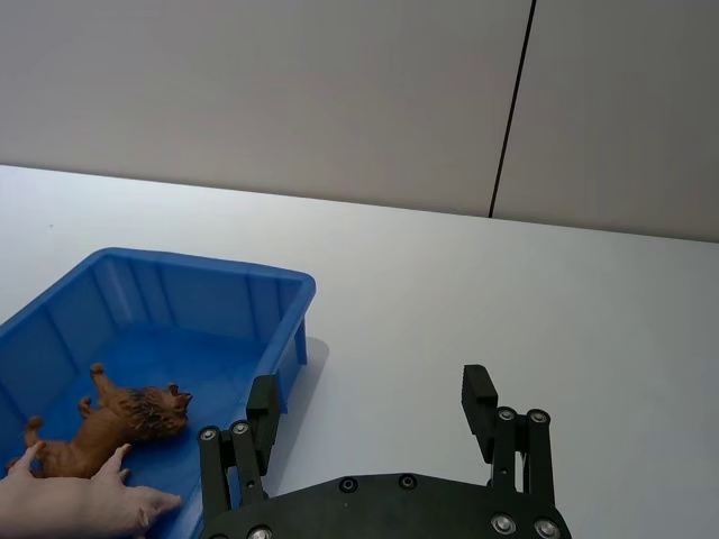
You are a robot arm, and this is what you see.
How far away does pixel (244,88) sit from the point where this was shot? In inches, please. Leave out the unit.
20.4
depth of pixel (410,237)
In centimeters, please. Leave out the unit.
49.9
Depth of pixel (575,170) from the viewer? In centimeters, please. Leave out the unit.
49.2
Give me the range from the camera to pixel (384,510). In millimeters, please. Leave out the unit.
104
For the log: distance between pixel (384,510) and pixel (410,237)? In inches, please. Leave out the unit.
16.1
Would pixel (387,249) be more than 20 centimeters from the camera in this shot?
yes
